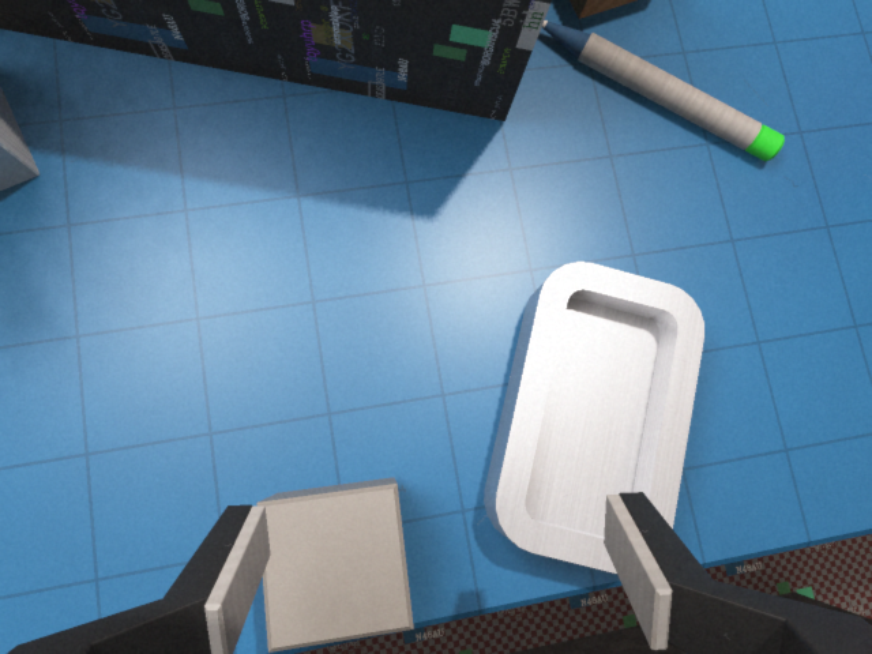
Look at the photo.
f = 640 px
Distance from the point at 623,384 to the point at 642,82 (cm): 9.8 cm
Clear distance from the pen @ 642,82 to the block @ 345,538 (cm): 14.5 cm
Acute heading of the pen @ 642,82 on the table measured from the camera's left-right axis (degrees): 28 deg
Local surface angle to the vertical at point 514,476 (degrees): 90 deg
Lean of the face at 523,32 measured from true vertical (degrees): 0 deg
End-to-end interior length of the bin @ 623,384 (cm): 6.5 cm
